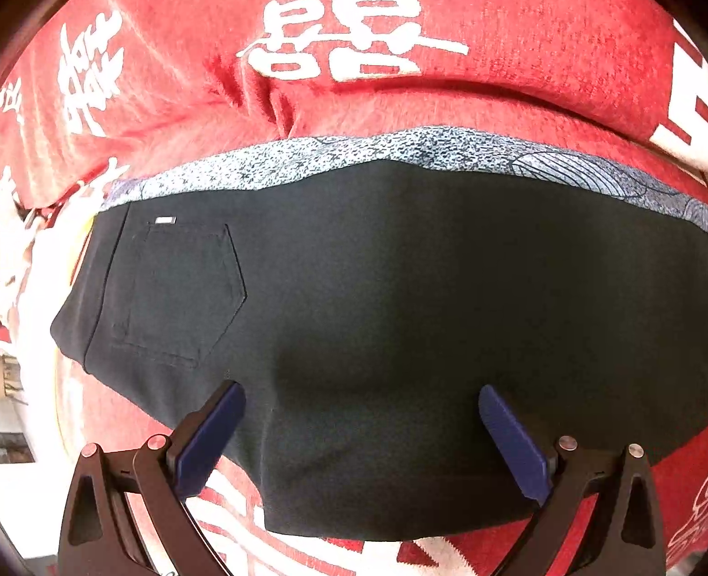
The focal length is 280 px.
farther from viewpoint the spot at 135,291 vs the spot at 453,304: the spot at 135,291
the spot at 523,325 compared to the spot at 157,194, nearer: the spot at 523,325
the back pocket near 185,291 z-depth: 15.7cm
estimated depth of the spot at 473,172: 13.7cm
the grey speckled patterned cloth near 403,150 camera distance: 14.4cm
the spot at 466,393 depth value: 10.8cm
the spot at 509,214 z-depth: 12.8cm
